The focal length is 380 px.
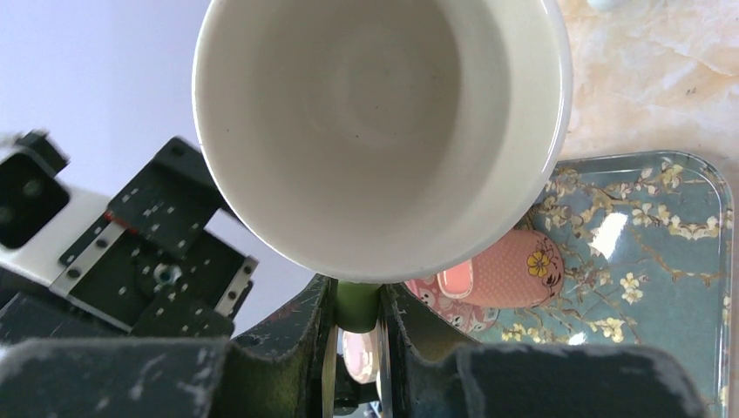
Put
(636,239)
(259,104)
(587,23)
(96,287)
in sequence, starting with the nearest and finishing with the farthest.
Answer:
(259,104) < (96,287) < (636,239) < (587,23)

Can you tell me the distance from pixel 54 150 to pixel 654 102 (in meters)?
0.419

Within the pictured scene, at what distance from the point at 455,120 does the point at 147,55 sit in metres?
0.682

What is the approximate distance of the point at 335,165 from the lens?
12.4 cm

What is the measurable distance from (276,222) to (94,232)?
17.4 centimetres

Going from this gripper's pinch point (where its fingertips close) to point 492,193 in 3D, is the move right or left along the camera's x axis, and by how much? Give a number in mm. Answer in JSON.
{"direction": "right", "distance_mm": 35}

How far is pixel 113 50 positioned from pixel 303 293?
0.694m

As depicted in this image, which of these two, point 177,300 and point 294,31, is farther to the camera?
point 177,300

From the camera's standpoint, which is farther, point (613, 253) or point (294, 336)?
point (613, 253)

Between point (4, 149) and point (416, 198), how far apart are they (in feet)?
0.682

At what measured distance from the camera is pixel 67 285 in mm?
198

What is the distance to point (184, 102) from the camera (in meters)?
0.664

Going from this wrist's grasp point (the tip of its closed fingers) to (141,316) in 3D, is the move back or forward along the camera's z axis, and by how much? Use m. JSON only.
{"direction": "forward", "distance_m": 0.062}

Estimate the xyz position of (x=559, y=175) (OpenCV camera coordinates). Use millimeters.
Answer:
(189, -36, 372)

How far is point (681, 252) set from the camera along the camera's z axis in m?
0.279

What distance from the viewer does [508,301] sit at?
0.347m

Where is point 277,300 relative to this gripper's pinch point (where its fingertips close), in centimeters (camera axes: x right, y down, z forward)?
(-20.6, 18.3, 70.8)

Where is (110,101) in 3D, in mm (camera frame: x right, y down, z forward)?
(-429, -182, 616)

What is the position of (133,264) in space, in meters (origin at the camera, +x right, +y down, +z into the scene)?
(-0.138, 0.031, 0.218)

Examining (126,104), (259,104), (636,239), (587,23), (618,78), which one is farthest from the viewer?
(126,104)

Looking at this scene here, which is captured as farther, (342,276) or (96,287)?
(96,287)

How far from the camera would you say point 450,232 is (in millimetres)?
97

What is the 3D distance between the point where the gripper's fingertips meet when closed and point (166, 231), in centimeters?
13.9

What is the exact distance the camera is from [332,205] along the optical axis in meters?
0.112

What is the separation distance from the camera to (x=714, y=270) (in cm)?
26.2

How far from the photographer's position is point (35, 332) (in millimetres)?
171

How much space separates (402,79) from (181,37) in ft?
2.158
